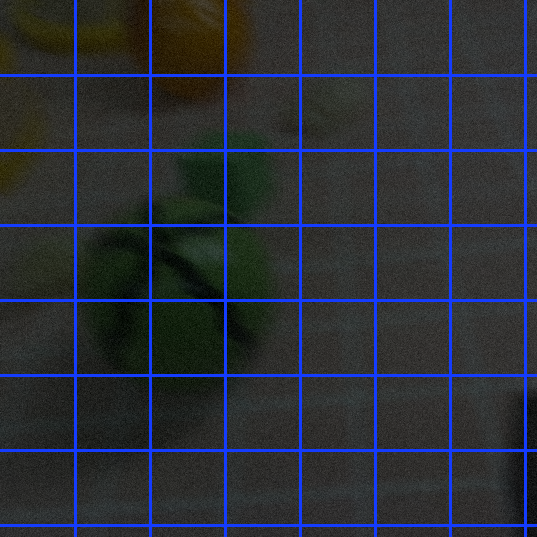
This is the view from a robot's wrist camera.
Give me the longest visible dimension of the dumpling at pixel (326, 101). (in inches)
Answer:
2.1 inches
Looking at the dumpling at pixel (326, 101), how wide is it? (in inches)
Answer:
1.2 inches
